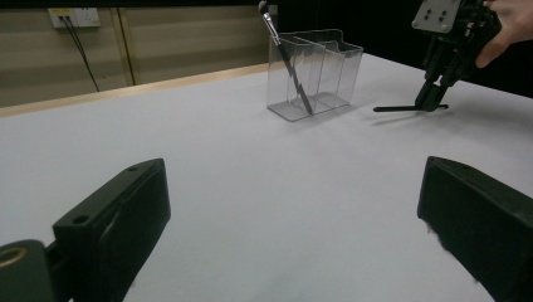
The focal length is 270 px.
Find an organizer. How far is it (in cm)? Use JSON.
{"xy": [324, 59], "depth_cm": 34.3}
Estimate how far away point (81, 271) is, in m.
0.058
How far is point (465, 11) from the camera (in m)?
0.326
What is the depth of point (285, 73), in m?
0.342
